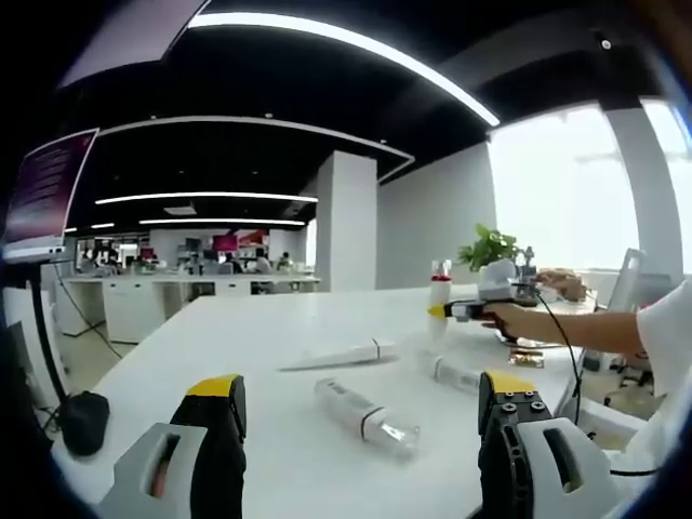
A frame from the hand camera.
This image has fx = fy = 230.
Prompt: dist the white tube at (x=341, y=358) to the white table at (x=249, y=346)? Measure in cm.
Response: 18.4 centimetres

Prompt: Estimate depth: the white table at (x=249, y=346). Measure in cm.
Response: 38.2 centimetres

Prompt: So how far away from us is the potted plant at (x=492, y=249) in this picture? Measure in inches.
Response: 39.2 inches

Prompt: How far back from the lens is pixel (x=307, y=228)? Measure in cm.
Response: 505.2 centimetres

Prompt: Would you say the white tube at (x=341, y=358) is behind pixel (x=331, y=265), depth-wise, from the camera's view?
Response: no

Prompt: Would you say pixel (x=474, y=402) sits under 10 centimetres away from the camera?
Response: no

